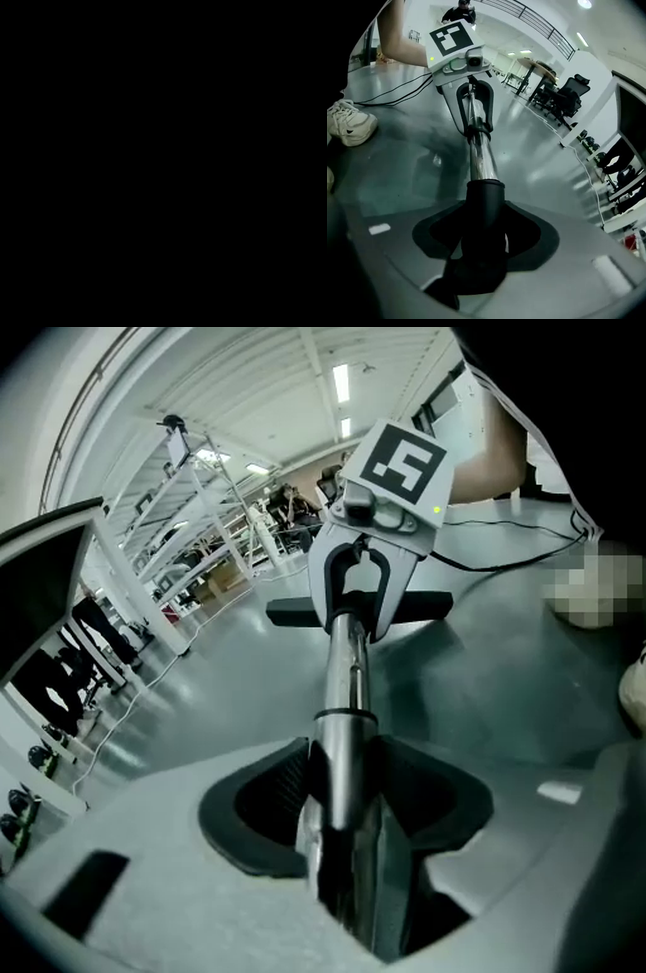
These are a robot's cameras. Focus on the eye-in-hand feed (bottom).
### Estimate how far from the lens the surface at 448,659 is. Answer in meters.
0.211 m

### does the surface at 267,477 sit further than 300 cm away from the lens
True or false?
true

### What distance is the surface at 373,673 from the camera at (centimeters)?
25.3 cm

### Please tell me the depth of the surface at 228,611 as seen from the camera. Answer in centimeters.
95.2 cm

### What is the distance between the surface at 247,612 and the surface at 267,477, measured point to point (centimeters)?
693.0 cm

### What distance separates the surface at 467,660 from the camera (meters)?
0.196 m

